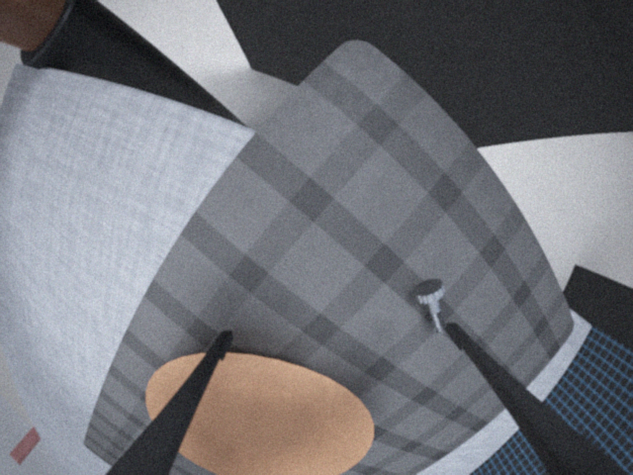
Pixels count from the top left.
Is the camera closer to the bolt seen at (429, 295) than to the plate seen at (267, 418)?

Yes.

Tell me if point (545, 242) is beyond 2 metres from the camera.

No.

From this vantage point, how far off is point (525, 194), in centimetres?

About 96.3 centimetres.

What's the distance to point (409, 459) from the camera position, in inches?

About 8.0 inches.

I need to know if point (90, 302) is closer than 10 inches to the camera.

Yes.

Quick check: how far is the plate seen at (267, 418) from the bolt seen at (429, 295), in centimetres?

About 15.7 centimetres.

